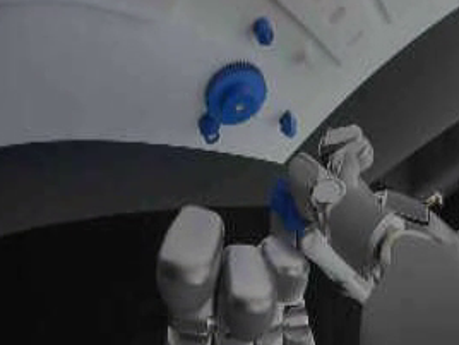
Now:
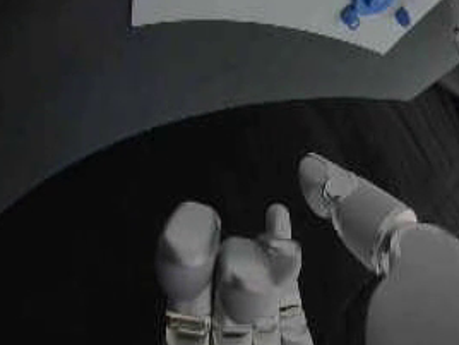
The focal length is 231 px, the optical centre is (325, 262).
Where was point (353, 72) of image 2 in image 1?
[251, 182]
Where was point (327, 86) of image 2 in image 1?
[221, 196]
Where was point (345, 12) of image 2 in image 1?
[201, 122]
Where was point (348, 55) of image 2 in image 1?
[235, 166]
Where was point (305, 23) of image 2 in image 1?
[156, 136]
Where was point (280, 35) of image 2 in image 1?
[131, 149]
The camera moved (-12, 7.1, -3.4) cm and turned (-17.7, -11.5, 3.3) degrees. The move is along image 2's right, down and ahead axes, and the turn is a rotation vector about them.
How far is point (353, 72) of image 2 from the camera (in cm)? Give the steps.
Same point in image 1: (251, 182)
Lens distortion: too large to triangulate
Estimated depth ~ 39.0 cm
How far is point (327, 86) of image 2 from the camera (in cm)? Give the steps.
Same point in image 1: (221, 196)
Lens distortion: too large to triangulate
Estimated depth ~ 39.2 cm
